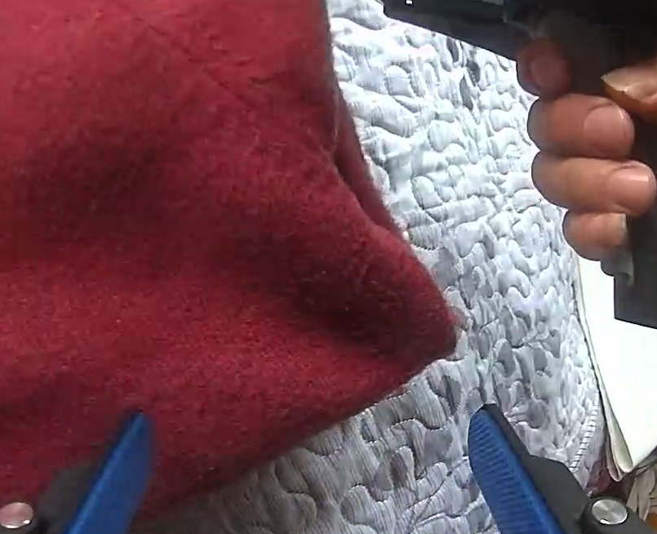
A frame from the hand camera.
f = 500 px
the red knit garment located at (19, 148) depth value	11.2 centimetres
the quilted bedspread located at (477, 148) depth estimate	32.6 centimetres
foreground pick, the surface at (594, 431) vs the surface at (477, 256)	the surface at (477, 256)
closer one (the surface at (72, 344), the surface at (611, 509))	the surface at (611, 509)
